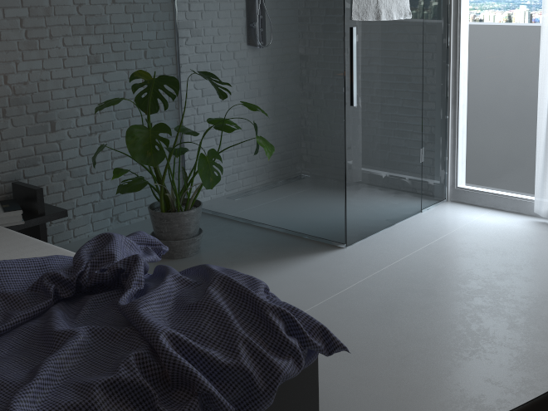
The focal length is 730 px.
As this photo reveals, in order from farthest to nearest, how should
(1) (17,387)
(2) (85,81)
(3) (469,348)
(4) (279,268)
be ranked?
(2) (85,81)
(4) (279,268)
(3) (469,348)
(1) (17,387)

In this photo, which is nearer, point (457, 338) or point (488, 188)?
point (457, 338)

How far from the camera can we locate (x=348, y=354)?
309cm

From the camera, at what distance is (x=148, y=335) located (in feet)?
6.41

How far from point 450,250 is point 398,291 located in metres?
0.68

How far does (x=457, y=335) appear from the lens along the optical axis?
10.5ft

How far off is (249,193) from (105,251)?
2297 mm

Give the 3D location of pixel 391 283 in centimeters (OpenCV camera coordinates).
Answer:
(60, 40, 376)

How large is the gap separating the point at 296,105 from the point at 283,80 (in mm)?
173

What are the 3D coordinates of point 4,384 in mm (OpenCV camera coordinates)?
(-652, 431, 1898)

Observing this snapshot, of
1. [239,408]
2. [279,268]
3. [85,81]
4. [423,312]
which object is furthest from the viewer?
[85,81]

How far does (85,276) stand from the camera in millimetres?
2417

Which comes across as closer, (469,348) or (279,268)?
(469,348)

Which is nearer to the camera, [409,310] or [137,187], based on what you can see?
[409,310]

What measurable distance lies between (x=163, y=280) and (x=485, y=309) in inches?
70.1

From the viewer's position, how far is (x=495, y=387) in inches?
110

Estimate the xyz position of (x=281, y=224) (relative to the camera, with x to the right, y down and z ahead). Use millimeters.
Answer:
(51, 116, 4603)

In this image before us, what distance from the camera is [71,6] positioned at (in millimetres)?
4267

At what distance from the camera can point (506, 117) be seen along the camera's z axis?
474 cm

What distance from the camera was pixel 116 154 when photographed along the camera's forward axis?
470cm

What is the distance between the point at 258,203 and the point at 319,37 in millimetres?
1183

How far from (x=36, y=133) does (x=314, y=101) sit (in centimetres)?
159

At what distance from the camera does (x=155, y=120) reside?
4.88 m
